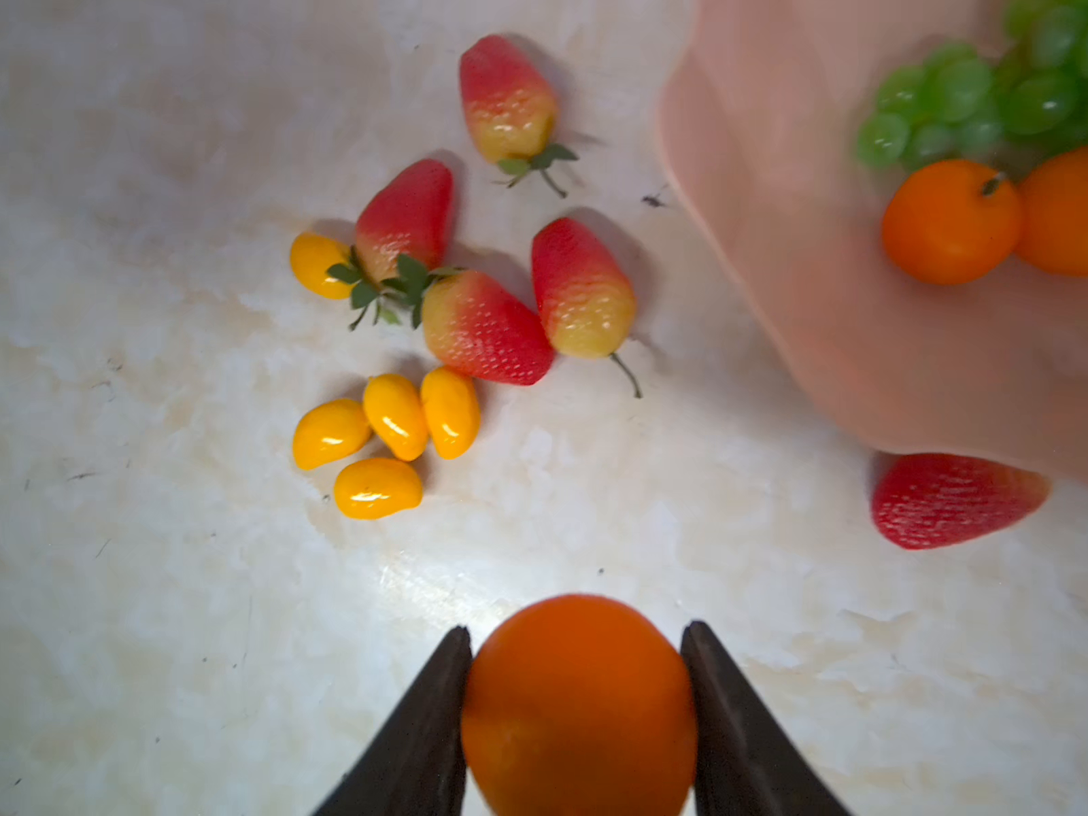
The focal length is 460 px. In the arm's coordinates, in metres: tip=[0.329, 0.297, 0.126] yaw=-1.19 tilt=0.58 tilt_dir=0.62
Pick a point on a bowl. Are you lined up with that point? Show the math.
Bowl: at (1074, 378)
Going straight down, the gripper lands at: (584, 655)
Error right in the picture ≈ 0.160 m
Error up in the picture ≈ 0.064 m
Picture right, in the arm's axes = (cos(yaw), sin(yaw)) = (cos(-1.19), sin(-1.19)) = (0.372, -0.928)
Picture up, in the arm's axes = (-sin(yaw), cos(yaw)) = (0.928, 0.372)
Move = error right * picture right + error up * picture up = 0.160 * (0.372, -0.928) + 0.064 * (0.928, 0.372) = (0.119, -0.125) m
New position = tip + move = (0.329, 0.297) + (0.119, -0.125) = (0.448, 0.172) m
Distance to move = sqrt(0.119^2 + (-0.125)^2) = 0.173 m
Lined up (within 0.02 m)? 0.173 >= 0.02, so no
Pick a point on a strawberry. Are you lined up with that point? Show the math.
Strawberry: at (943, 500)
Going straight down, the gripper lands at: (584, 655)
Error right in the picture ≈ 0.119 m
Error up in the picture ≈ 0.023 m
Picture right, in the arm's axes = (cos(yaw), sin(yaw)) = (cos(-1.19), sin(-1.19)) = (0.372, -0.928)
Picture up, in the arm's axes = (-sin(yaw), cos(yaw)) = (0.928, 0.372)
Move = error right * picture right + error up * picture up = 0.119 * (0.372, -0.928) + 0.023 * (0.928, 0.372) = (0.066, -0.102) m
New position = tip + move = (0.329, 0.297) + (0.066, -0.102) = (0.395, 0.195) m
Distance to move = sqrt(0.066^2 + (-0.102)^2) = 0.121 m
Lined up (within 0.02 m)? 0.121 >= 0.02, so no
